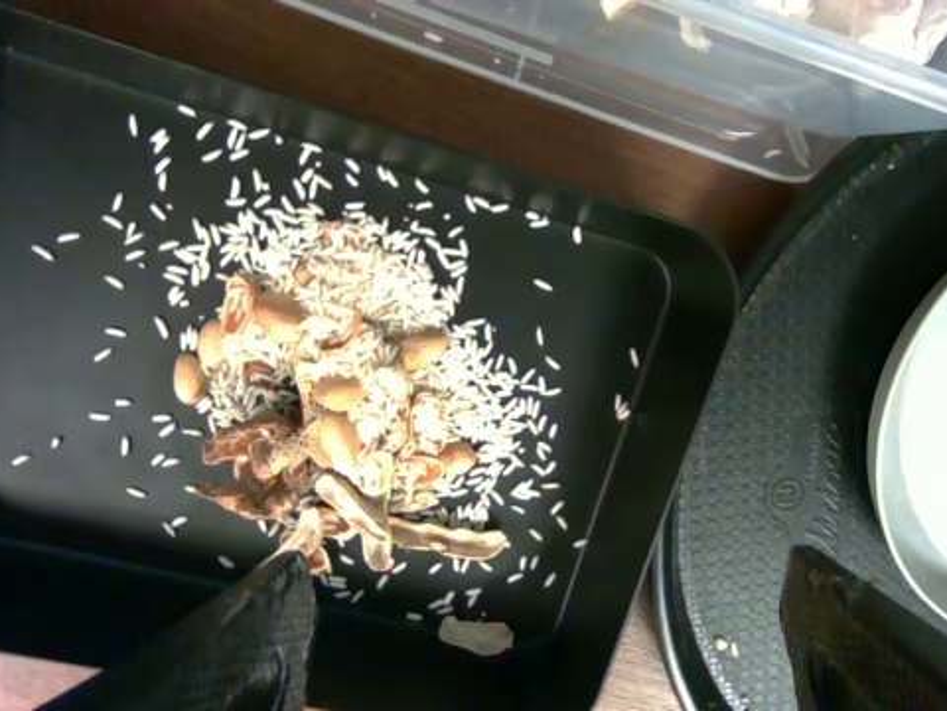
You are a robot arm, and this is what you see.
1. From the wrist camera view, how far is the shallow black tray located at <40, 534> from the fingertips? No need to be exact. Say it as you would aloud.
Twenty-three centimetres.
